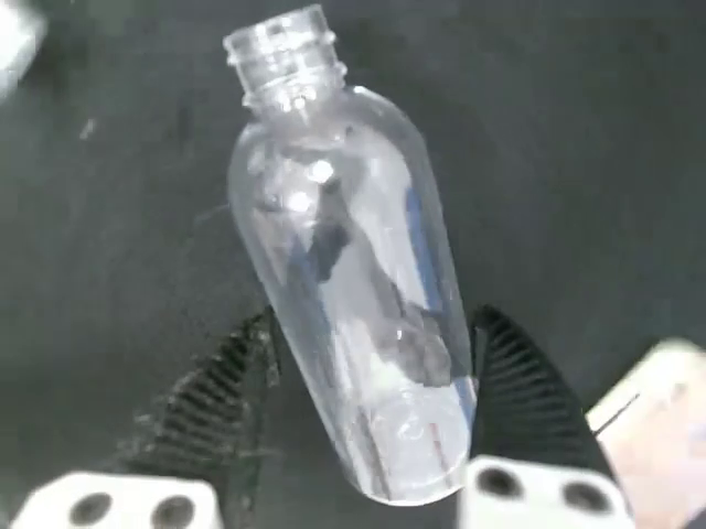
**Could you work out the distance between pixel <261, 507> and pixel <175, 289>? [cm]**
about 8.3 centimeters

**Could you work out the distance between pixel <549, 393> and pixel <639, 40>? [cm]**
about 9.0 centimeters

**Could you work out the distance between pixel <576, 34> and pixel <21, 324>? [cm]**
about 15.8 centimeters

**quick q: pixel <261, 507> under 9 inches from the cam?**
yes

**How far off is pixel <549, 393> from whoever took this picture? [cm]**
about 9.6 centimeters

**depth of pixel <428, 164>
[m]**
about 0.127 meters

